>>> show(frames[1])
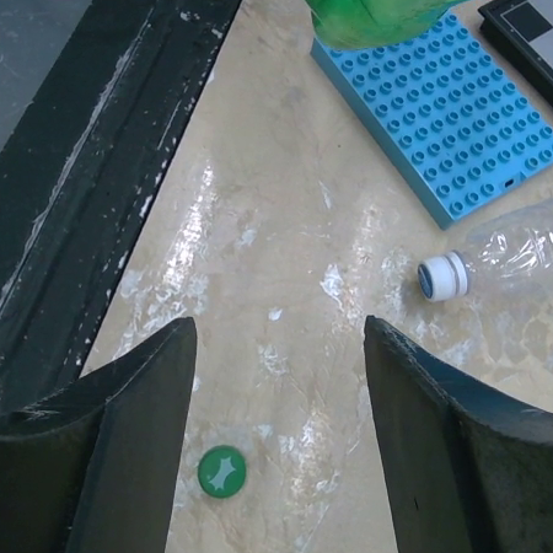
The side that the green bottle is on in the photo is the right.
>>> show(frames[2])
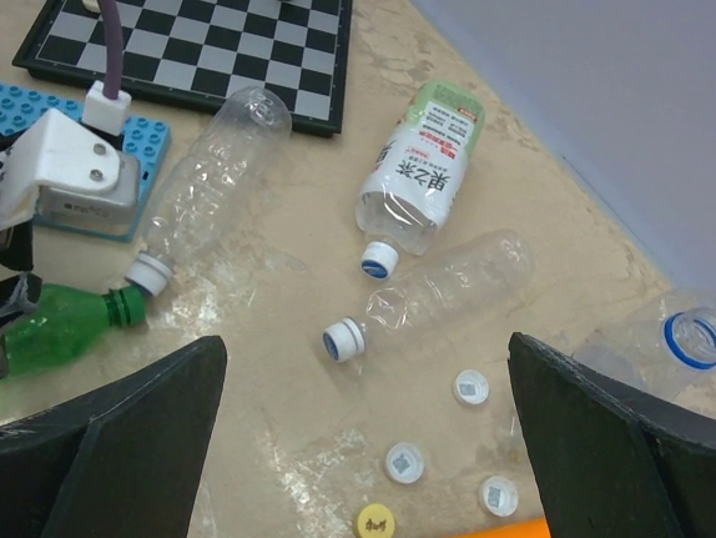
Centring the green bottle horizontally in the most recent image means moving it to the right.
